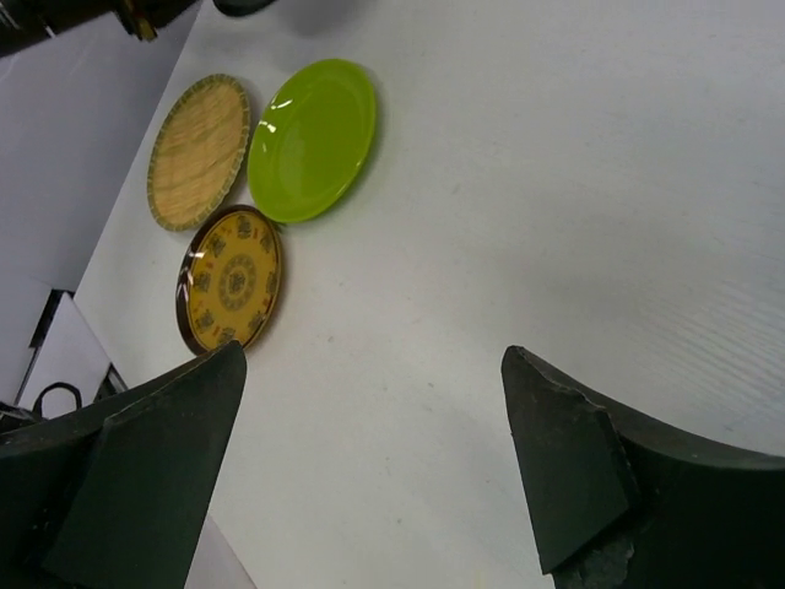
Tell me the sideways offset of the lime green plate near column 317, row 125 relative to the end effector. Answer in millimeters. Left 64 mm.
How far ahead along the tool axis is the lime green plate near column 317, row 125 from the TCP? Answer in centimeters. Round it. 31 cm.
